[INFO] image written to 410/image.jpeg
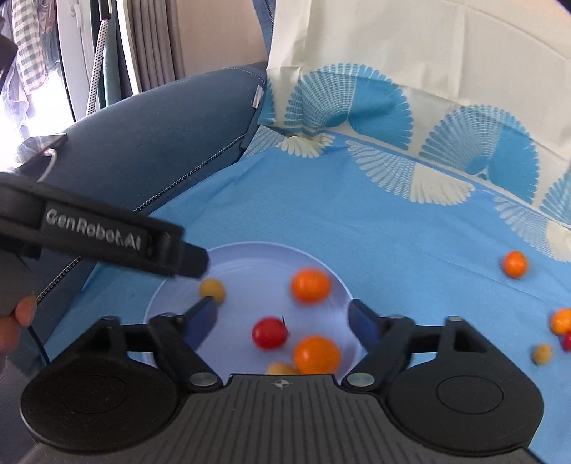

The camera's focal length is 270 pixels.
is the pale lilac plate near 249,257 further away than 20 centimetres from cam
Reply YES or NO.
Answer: YES
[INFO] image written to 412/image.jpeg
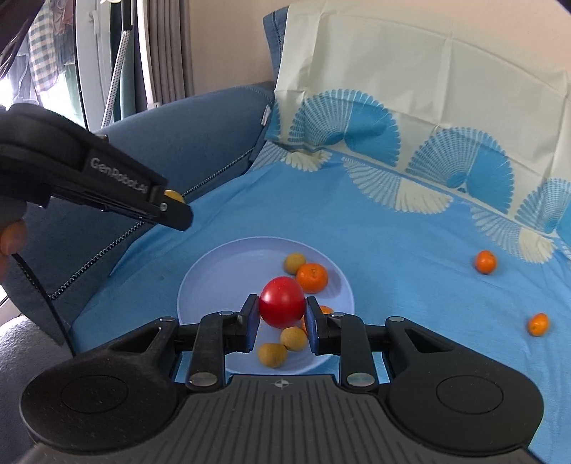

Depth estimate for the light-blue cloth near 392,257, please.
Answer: The light-blue cloth near 392,257 sits about 36.9 centimetres away.
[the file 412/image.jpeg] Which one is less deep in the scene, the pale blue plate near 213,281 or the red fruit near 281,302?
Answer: The red fruit, I think.
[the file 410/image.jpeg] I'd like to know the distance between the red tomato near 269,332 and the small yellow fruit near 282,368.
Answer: Around 3.2 centimetres, point to point.
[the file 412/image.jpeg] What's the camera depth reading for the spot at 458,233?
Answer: The spot at 458,233 sits about 41.1 centimetres away.
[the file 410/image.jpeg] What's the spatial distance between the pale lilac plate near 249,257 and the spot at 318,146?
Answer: I'd say 30.3 centimetres.
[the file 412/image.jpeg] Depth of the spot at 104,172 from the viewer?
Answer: Maybe 9.5 centimetres.
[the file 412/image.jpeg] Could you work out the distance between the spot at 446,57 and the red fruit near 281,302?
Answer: I get 59.1 centimetres.
